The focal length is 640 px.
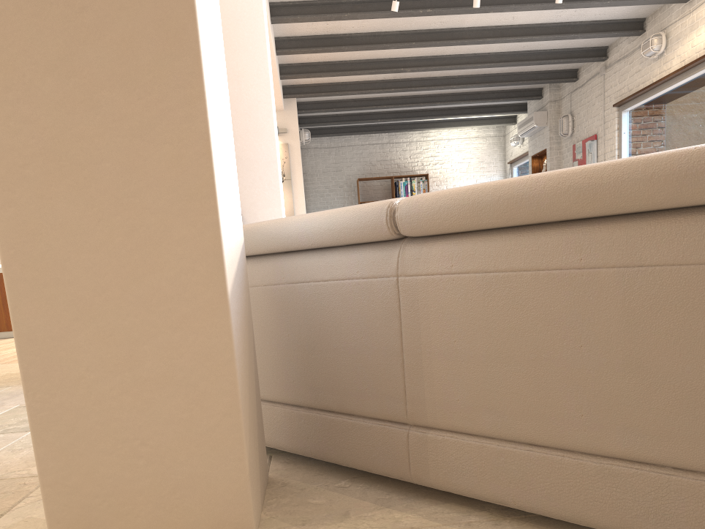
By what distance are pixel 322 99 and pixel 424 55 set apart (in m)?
2.14

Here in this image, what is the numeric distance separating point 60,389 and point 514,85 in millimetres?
9705

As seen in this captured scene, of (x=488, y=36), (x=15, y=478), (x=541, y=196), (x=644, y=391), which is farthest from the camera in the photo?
(x=488, y=36)

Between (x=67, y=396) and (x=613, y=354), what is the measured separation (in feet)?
3.59

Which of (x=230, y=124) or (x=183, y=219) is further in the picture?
(x=230, y=124)

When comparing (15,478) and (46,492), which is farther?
(15,478)

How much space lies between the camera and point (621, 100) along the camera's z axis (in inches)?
318

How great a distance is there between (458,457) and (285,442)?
66 cm

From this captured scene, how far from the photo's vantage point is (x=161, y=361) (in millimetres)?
1337

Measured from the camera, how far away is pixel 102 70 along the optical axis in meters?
1.34

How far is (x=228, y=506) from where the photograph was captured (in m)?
1.34

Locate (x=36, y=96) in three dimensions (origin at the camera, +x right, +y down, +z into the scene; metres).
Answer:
(-0.61, -0.32, 1.33)

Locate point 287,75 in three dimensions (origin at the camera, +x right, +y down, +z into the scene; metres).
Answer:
(-0.78, -2.22, 8.27)

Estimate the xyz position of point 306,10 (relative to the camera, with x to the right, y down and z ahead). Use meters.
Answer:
(-0.43, -2.33, 6.54)

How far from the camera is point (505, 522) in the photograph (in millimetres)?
1339

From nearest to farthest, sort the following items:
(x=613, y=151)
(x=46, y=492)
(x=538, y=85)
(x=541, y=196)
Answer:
(x=541, y=196) → (x=46, y=492) → (x=613, y=151) → (x=538, y=85)

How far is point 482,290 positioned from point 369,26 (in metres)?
6.44

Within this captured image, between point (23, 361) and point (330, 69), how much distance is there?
749 cm

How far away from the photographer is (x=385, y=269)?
60.8 inches

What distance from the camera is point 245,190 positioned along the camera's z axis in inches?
199

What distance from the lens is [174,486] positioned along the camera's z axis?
4.38 ft

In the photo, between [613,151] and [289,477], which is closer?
[289,477]

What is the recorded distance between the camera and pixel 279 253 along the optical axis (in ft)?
6.24
